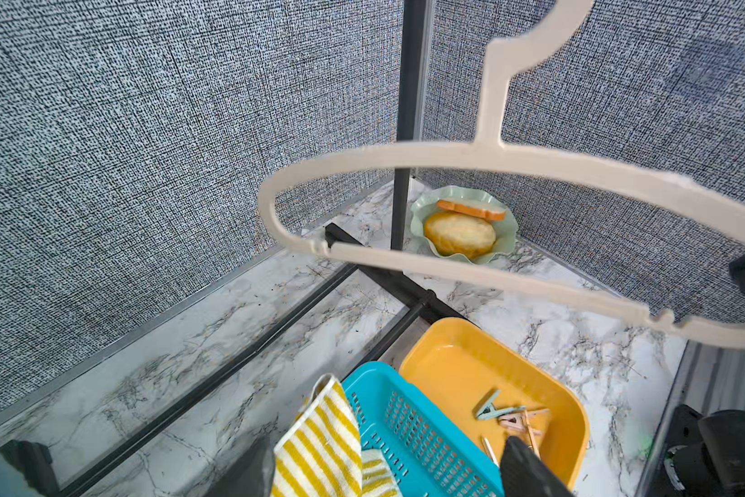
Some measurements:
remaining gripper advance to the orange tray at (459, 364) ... 32.2 centimetres
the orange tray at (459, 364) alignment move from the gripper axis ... 12.6 centimetres right, then 25.6 centimetres down
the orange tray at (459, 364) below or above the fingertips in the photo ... above
